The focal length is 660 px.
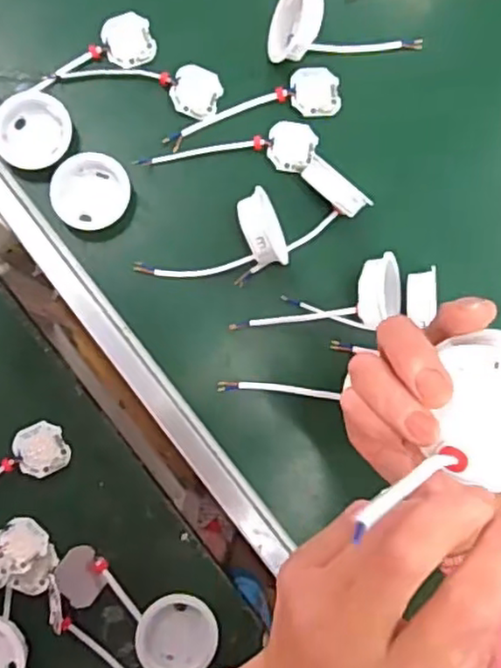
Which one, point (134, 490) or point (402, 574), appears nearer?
point (402, 574)

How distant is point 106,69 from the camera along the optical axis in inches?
24.79

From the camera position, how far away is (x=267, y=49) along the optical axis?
2.091 ft

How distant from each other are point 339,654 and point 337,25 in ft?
1.946

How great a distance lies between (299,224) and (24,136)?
278 millimetres

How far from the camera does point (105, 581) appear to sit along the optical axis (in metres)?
0.609

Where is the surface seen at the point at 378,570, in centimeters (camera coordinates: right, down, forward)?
(4.5, 8.4, 24.2)

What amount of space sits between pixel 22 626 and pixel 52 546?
0.077 meters

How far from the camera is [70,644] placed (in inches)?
24.12

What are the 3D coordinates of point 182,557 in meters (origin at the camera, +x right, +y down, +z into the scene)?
(-0.066, 0.208, 0.619)

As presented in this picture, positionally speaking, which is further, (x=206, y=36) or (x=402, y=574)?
(x=206, y=36)

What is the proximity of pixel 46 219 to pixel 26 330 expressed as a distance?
0.109 meters

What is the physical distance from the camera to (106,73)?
0.630m

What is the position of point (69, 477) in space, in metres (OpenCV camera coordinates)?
(-0.175, 0.136, 0.621)

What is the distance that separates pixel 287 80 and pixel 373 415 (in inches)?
16.68

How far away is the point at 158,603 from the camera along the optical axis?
605 millimetres

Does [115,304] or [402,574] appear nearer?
[402,574]

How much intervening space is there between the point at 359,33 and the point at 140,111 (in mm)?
233

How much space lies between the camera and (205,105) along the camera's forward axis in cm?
63.4

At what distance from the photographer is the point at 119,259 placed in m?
0.619

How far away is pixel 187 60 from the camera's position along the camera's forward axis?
63.3 cm
